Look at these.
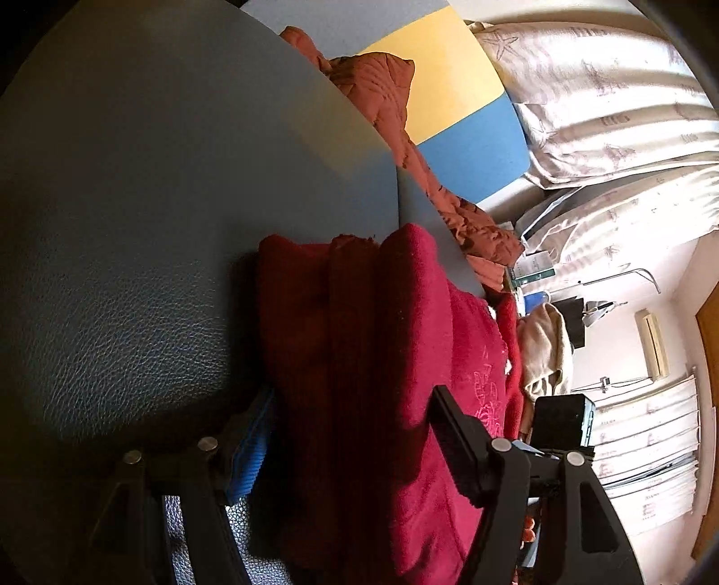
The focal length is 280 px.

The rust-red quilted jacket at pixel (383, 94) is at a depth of 45 cm.
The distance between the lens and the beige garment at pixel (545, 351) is 48 cm.
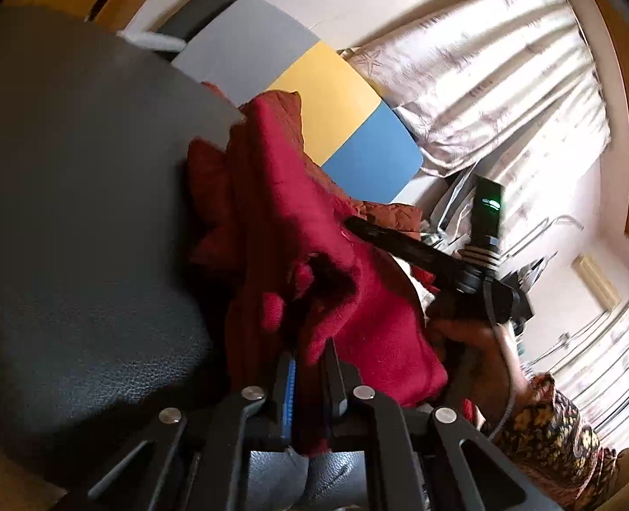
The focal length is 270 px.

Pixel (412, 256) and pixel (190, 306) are 15 cm apart.
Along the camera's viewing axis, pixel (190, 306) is 14 cm out.
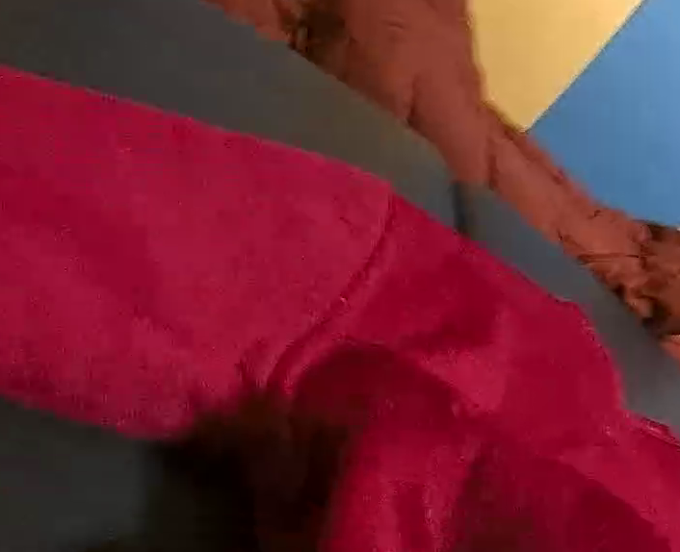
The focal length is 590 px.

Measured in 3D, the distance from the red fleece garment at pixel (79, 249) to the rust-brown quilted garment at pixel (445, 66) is 56 cm.
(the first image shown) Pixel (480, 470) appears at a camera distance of 7 cm.
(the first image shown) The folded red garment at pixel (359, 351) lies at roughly 10 cm from the camera.
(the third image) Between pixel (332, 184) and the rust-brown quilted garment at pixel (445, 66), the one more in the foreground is pixel (332, 184).
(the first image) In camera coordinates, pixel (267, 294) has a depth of 12 cm.
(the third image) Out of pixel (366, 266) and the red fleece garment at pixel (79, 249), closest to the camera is the red fleece garment at pixel (79, 249).
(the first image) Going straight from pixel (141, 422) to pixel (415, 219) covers 36 cm.
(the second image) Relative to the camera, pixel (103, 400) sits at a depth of 7 cm.
